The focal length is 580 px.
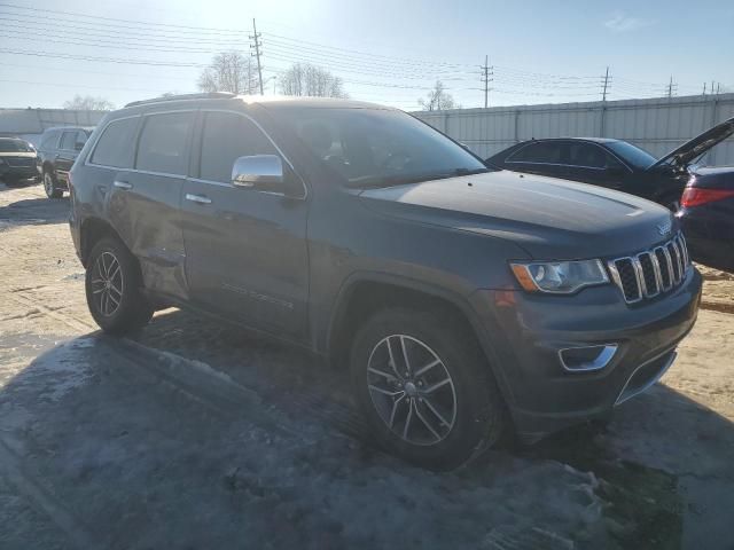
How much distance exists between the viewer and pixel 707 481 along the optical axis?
2699mm

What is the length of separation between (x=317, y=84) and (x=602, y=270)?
76525 mm

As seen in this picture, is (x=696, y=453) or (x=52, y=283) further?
(x=52, y=283)

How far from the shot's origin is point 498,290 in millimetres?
2385

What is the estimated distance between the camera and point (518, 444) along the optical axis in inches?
121

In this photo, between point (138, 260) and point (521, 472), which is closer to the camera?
point (521, 472)

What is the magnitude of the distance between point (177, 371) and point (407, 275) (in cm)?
218

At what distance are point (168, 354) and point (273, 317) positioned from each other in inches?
56.6

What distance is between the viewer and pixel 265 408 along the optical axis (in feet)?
11.5

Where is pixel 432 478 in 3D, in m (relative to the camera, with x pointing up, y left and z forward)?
(-0.98, -0.32, 2.79)

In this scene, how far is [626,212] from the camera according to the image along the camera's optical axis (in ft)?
9.39

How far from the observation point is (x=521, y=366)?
7.86 feet

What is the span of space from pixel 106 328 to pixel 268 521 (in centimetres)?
290

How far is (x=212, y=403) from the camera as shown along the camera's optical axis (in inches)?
141

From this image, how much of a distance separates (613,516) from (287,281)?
1.94 m

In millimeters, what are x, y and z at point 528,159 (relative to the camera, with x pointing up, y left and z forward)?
(1813, -2535, 9148)

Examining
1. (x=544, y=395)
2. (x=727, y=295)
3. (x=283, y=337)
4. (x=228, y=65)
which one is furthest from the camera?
(x=228, y=65)

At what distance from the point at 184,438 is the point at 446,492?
1.45m

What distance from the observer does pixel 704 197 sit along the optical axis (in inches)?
184

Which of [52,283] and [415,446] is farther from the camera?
[52,283]

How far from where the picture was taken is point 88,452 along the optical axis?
10.0 feet

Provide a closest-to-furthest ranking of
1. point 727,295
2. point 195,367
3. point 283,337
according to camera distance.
point 283,337
point 195,367
point 727,295

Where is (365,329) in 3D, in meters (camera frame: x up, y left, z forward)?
(-0.27, 0.01, 2.93)
